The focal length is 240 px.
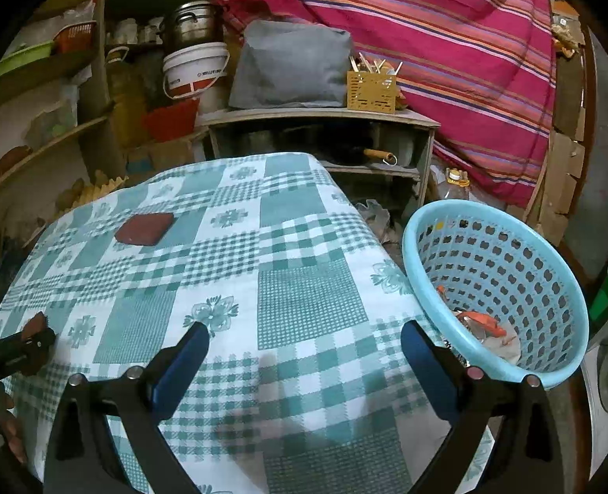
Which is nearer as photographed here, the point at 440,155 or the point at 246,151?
the point at 246,151

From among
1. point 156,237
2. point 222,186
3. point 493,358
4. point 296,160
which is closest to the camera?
point 493,358

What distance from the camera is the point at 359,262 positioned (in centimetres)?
21.2

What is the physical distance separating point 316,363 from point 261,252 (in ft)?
0.413

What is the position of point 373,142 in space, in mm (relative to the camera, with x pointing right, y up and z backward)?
(258, 388, -813)

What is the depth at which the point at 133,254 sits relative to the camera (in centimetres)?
24.7

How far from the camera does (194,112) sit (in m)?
0.699

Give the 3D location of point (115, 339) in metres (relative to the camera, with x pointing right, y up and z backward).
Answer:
(-0.167, -0.081, -0.153)

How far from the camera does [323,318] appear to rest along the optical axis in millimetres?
169

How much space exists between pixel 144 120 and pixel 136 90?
23.6 cm

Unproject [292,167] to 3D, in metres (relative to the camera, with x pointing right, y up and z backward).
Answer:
(-0.021, 0.140, -0.409)

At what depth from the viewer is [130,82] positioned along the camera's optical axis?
2.004ft

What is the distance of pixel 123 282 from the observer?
209mm

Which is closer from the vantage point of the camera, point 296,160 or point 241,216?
point 241,216

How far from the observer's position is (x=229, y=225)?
0.279m

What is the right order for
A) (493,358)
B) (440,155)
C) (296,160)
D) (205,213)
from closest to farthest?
(493,358), (205,213), (296,160), (440,155)

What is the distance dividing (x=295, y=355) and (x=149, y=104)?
3.771 feet

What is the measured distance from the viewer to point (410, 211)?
84.2cm

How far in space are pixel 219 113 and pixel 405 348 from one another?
3.388 feet

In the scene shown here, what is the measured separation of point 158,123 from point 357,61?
27.98 inches

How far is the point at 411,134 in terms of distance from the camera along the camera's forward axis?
2.216ft

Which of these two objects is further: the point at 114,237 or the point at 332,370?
the point at 114,237

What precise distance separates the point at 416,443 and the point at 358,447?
3.4 cm
